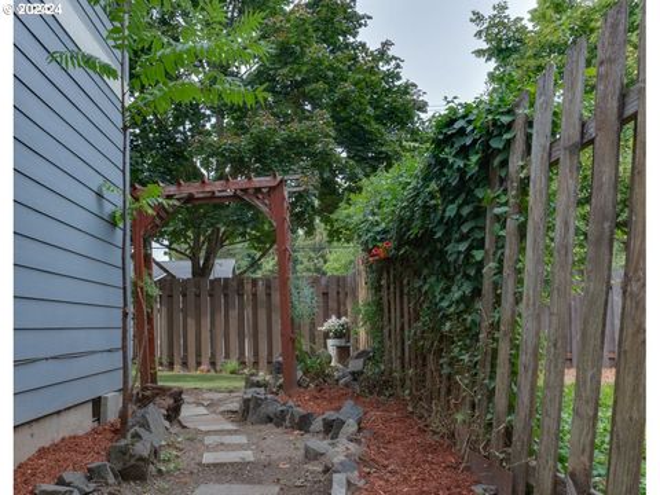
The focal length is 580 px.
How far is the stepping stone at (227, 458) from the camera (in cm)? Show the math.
Endpoints: (202, 458), (253, 455)
True span ≈ 32.0 cm
Apparent span = √((253 - 202)² + (458 - 455)²) = 51 px
Depth = focal length · true span / apparent span = 580 · 32.0 / 51 = 363.9 cm
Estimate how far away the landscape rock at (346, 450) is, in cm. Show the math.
Endpoints: (326, 454), (362, 451)
True span ≈ 19.1 cm
Apparent span = √((362 - 326)² + (454 - 451)²) = 36 px
Depth = focal length · true span / apparent span = 580 · 19.1 / 36 = 307.7 cm
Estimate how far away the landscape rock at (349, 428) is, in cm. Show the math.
Endpoints: (352, 419), (339, 439)
True span ≈ 14.8 cm
Apparent span = √((352 - 339)² + (439 - 419)²) = 24 px
Depth = focal length · true span / apparent span = 580 · 14.8 / 24 = 357.7 cm
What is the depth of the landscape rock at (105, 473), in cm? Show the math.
Endpoints: (86, 474), (117, 474)
True span ≈ 14.5 cm
Apparent span = 117 - 86 = 31 px
Depth = focal length · true span / apparent span = 580 · 14.5 / 31 = 271.3 cm
